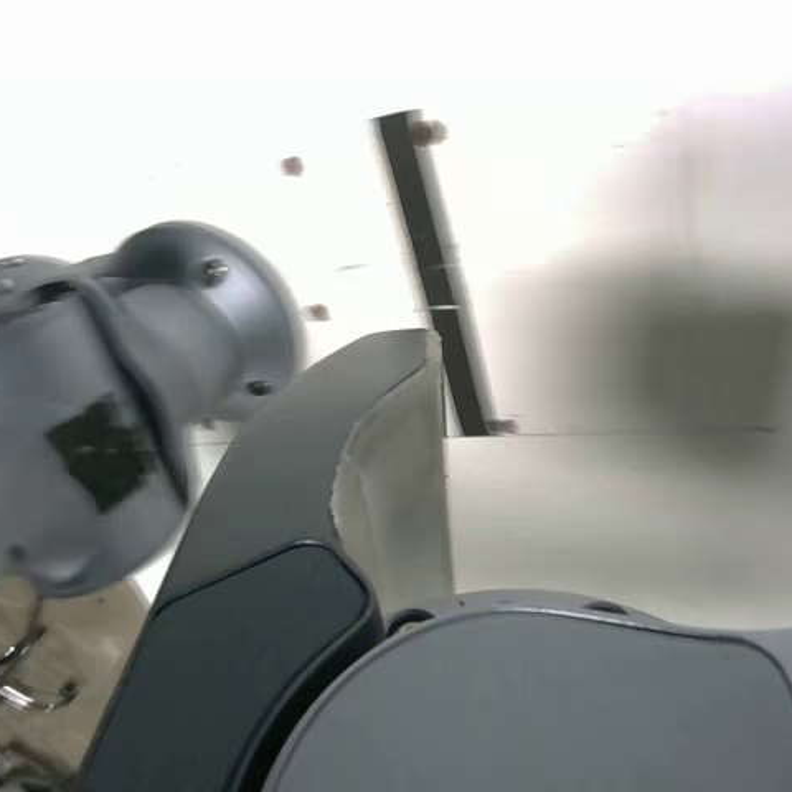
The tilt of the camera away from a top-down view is 38°.
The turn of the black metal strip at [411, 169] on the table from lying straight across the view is 73°.
